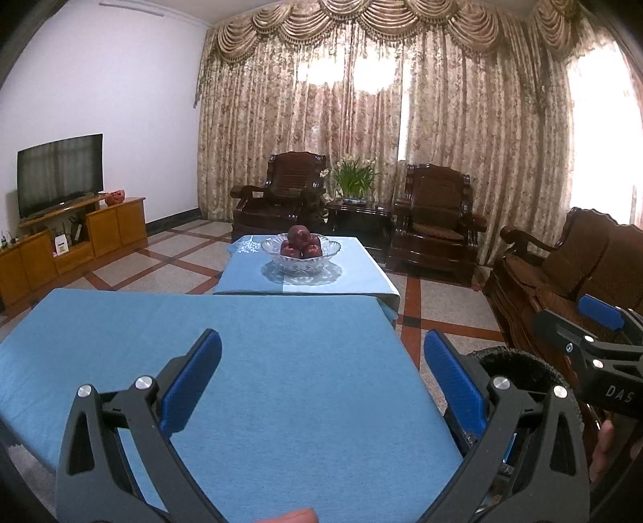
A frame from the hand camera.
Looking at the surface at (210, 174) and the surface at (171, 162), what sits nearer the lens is the surface at (171, 162).
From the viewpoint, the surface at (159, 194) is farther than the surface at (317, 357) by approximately 2.36m.
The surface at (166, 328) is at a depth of 0.50m.
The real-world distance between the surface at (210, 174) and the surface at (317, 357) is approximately 3.75m.
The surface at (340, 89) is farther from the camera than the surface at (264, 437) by 2.09m.
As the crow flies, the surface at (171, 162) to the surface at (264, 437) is 3.78m.
